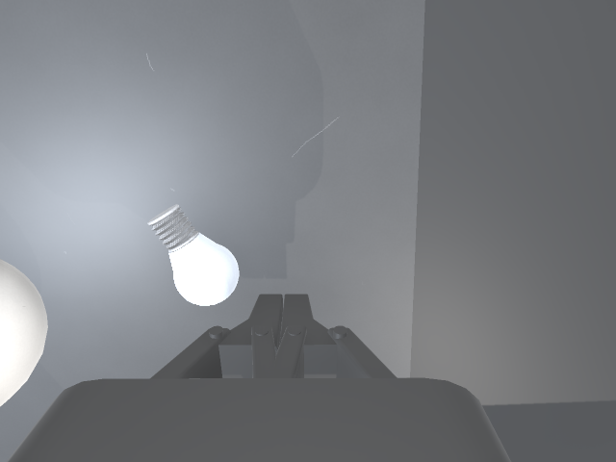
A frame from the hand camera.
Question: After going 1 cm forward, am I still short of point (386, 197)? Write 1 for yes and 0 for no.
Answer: 1

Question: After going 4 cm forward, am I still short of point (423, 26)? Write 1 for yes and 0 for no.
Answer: 0

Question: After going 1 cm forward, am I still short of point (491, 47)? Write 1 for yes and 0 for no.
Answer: 1

